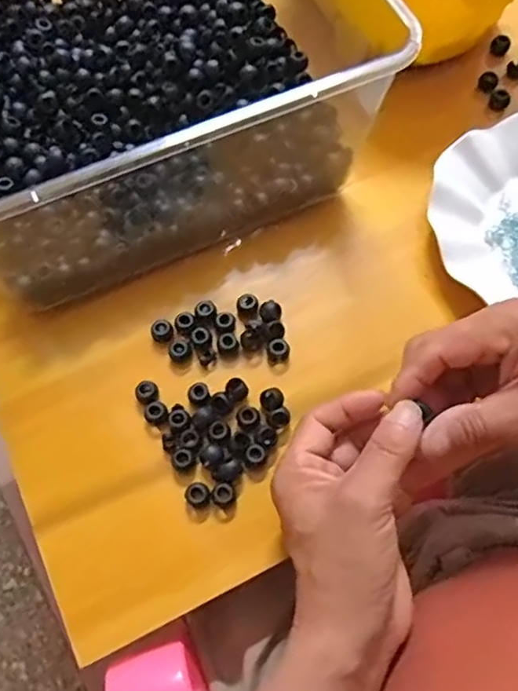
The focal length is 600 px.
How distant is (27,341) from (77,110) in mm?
178

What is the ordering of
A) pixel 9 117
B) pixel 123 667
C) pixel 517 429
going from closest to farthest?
1. pixel 517 429
2. pixel 123 667
3. pixel 9 117

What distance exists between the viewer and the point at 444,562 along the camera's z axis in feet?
1.27

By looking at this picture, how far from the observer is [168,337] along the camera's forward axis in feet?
1.36

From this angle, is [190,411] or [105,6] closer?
[190,411]

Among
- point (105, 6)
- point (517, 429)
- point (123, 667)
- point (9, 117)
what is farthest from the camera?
point (105, 6)

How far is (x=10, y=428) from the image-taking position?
0.39 m

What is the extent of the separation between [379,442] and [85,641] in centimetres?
20.4

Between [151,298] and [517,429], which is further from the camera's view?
[151,298]

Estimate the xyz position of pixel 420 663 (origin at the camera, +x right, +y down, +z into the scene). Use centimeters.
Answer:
(7.6, 15.2, 29.1)

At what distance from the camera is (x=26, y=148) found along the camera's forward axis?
431 millimetres

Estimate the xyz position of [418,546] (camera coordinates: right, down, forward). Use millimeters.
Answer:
(107, 136, 411)

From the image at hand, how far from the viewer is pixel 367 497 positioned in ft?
0.97

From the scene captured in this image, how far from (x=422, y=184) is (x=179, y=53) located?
0.21m

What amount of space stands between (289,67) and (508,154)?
0.18 m

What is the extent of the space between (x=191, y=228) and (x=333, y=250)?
0.12 meters

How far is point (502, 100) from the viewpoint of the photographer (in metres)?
0.49

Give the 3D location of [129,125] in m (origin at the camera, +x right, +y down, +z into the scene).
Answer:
(-0.099, -0.169, 0.457)

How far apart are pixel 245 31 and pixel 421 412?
315 mm

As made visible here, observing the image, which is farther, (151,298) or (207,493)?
(151,298)

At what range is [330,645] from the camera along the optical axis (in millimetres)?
284

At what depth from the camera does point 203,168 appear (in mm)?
448

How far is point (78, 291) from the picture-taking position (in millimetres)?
403
